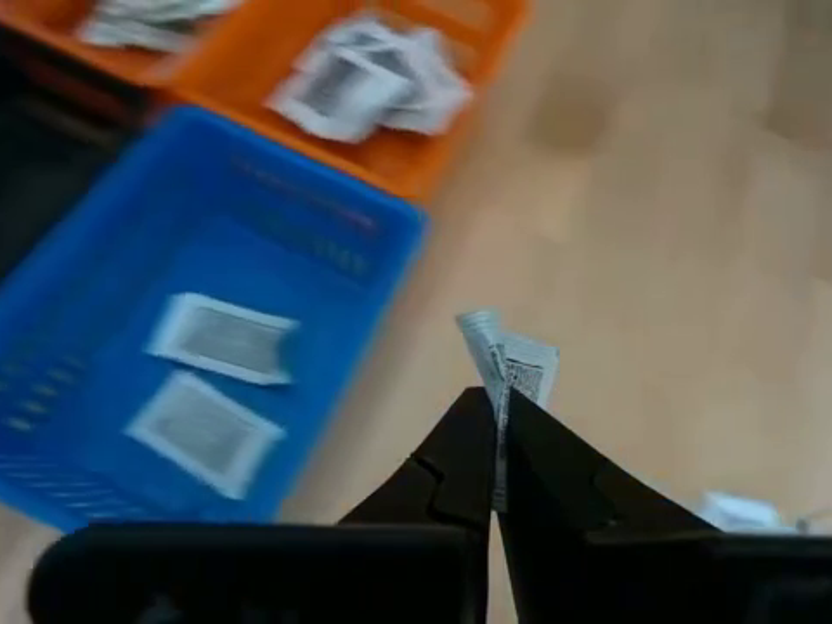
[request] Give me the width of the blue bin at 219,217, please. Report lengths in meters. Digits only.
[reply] 0.12
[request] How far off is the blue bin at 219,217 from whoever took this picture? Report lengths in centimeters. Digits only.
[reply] 26
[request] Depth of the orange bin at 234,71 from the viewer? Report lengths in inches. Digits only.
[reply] 10
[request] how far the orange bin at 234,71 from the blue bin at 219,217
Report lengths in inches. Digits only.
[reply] 3
